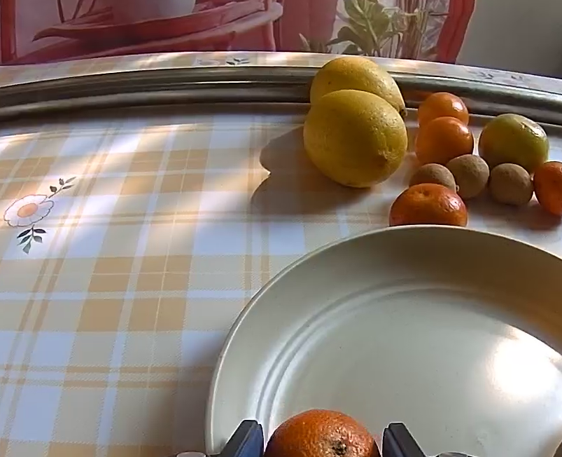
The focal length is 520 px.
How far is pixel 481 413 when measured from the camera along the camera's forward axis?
0.18 meters

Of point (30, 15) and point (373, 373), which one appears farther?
point (30, 15)

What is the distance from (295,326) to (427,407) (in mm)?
61

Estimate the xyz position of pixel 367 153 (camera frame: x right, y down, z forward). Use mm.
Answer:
(46, -41, 281)

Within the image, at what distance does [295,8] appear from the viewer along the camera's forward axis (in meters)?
0.81

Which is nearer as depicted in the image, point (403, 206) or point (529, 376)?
point (529, 376)

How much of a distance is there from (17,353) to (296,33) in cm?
75.3

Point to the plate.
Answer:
[442, 284]

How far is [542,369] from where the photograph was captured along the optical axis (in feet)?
0.66

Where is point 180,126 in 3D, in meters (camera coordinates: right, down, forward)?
(-0.072, -0.074, 0.367)

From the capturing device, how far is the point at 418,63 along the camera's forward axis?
0.51 m

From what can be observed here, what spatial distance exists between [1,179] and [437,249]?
274 mm

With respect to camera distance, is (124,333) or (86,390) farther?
(124,333)

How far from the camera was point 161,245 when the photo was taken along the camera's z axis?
265mm

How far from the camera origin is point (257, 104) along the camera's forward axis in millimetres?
395

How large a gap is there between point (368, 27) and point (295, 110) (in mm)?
614

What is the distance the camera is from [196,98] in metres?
0.38

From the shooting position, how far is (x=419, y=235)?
0.771ft
